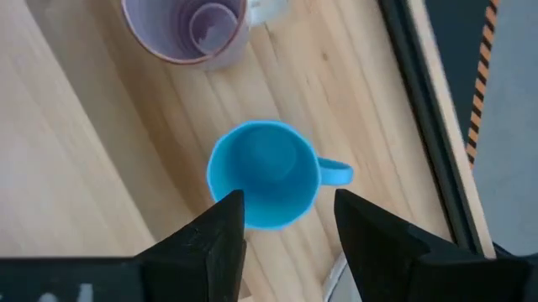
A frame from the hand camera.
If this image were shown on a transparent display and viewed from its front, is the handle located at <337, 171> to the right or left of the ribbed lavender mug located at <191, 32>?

right

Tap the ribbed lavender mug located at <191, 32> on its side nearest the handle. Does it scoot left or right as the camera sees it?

left

